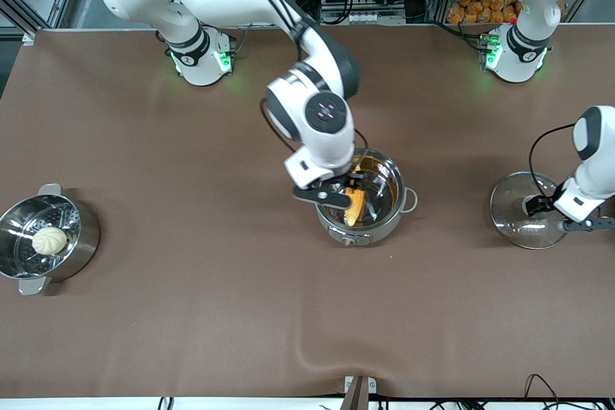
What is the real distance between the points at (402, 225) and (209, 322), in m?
0.585
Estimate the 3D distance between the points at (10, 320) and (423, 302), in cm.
110.9
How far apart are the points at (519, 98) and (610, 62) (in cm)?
35.0
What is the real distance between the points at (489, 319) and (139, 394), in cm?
91.4
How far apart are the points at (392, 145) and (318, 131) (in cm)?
63.3
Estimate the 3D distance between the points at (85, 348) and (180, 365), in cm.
26.1
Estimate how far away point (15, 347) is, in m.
0.999
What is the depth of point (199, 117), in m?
1.241
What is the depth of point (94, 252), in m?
1.083
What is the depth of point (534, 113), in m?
1.214
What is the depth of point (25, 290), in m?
0.984
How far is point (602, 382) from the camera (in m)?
0.945
